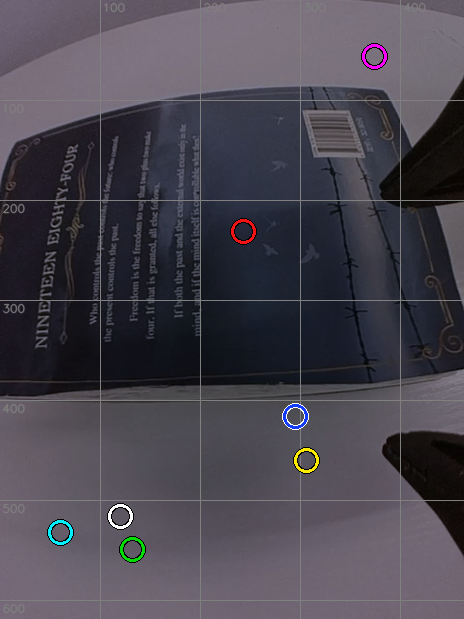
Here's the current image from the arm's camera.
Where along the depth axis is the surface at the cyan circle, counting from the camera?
About 0.125 m
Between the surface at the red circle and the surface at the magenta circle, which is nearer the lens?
The surface at the red circle
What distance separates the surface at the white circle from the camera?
About 0.124 m
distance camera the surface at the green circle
About 0.121 m
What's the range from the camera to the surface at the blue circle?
About 0.126 m
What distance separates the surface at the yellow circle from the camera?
About 0.122 m
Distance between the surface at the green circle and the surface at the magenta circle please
About 0.313 m
